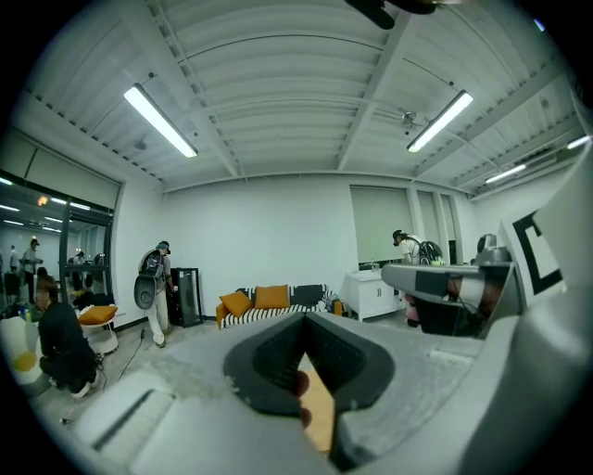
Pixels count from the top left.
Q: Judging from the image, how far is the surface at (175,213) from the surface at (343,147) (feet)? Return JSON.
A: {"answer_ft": 11.1}
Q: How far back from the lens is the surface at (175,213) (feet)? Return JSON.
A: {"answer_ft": 7.5}
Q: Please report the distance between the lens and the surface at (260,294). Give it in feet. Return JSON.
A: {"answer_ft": 6.7}
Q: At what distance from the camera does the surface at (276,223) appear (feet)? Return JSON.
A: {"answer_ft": 7.8}
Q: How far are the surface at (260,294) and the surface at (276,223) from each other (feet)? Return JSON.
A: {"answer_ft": 3.9}
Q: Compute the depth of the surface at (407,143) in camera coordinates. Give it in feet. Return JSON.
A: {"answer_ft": 5.5}
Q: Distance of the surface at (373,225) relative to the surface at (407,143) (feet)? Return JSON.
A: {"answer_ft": 5.2}
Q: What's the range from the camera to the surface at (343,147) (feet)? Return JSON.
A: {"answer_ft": 6.2}
